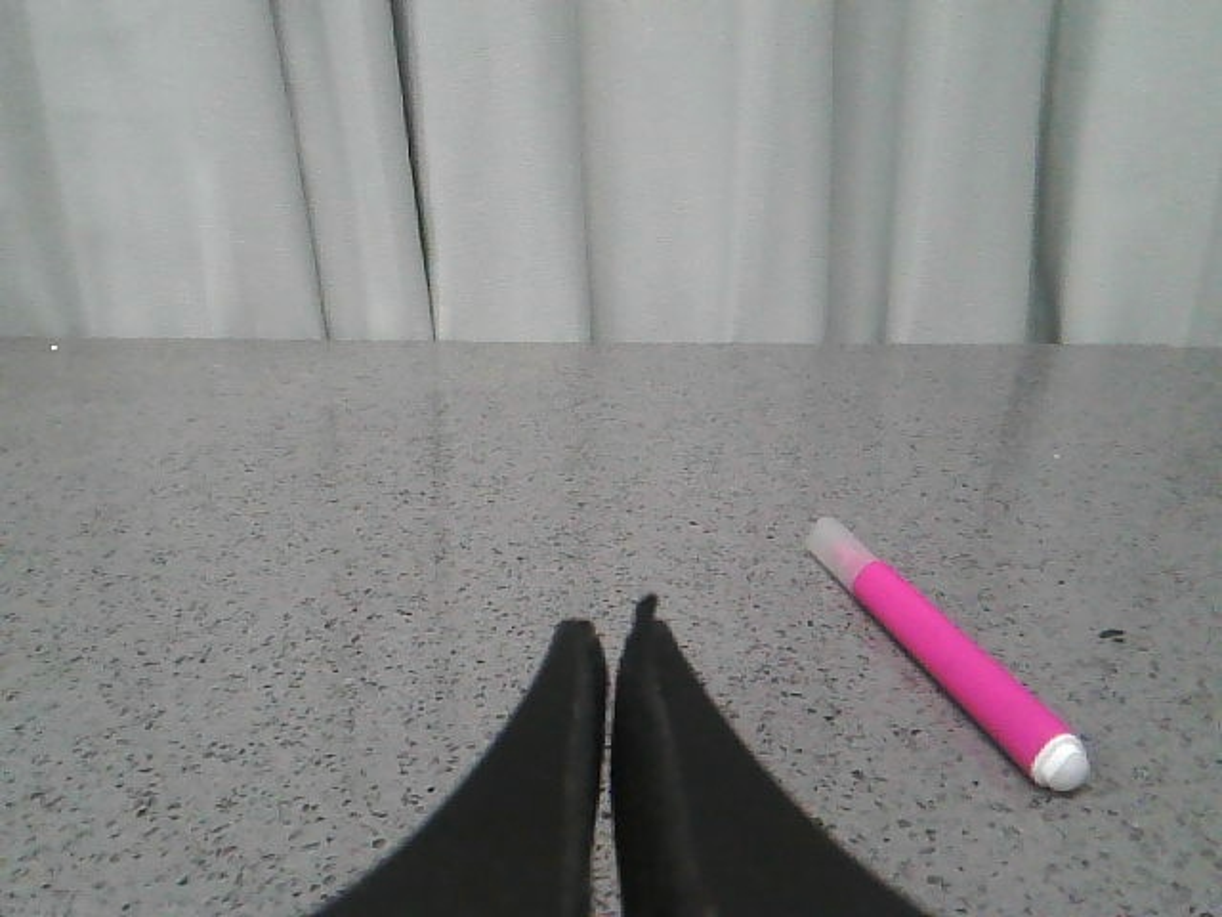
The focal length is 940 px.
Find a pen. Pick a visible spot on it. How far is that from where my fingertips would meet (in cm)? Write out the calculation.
Where the fingertips would meet: pixel (608, 688), depth ≈ 11.6 cm
Pen: pixel (1037, 740), depth ≈ 23.6 cm
Ahead = object depth − fingertip depth = 23.6 − 11.6 = 12.0 cm
Right of the fingertips ≈ 10.6 cm
Down from the fingertips ≈ 4.6 cm
Total distance = √(ahead² + right² + down²) = √(12.0² + 10.6² + 4.6²) = 16.7 cm
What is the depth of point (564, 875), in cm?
6.5
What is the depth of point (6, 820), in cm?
23.2
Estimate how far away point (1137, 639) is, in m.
0.301
